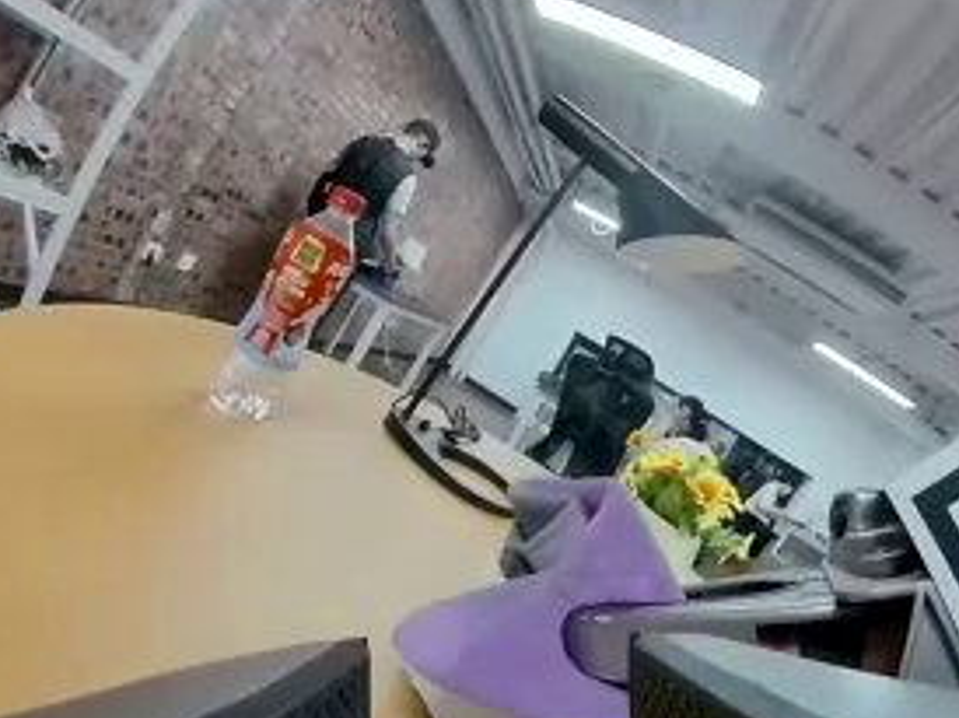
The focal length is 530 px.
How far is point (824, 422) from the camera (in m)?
4.686
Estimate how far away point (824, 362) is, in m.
4.729
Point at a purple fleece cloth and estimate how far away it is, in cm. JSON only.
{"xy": [495, 649], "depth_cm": 19.4}
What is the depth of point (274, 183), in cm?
278.7
